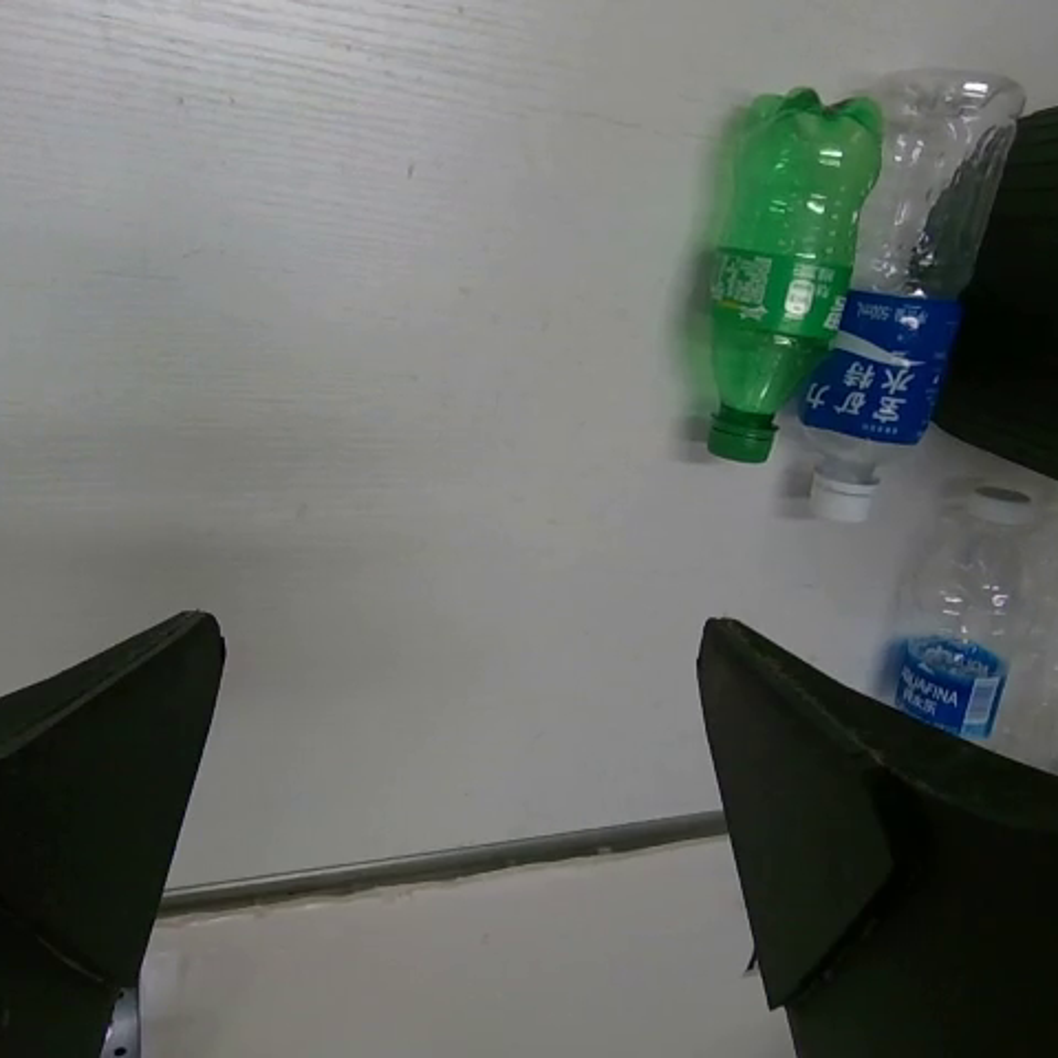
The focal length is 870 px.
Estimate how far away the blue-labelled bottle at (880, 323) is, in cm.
39.1
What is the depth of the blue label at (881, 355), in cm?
39.3
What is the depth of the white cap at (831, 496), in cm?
42.8
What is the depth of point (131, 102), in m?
0.31
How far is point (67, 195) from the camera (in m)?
0.32
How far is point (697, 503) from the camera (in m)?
0.46
